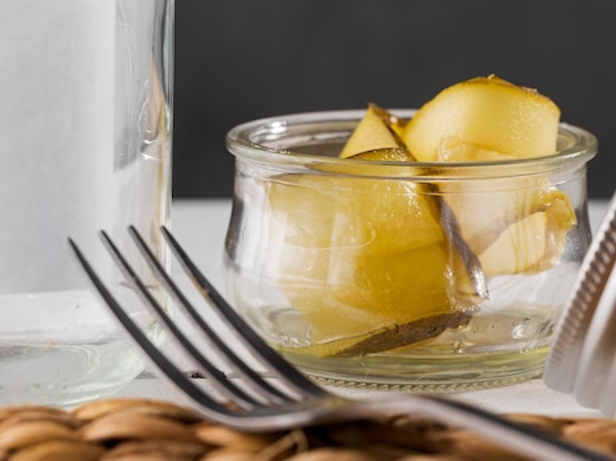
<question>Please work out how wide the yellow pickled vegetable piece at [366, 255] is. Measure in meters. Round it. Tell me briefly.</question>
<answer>Roughly 0.04 m.</answer>
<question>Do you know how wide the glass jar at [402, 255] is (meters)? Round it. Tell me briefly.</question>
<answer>Probably around 0.07 m.</answer>
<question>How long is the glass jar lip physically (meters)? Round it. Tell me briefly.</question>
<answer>0.08 m.</answer>
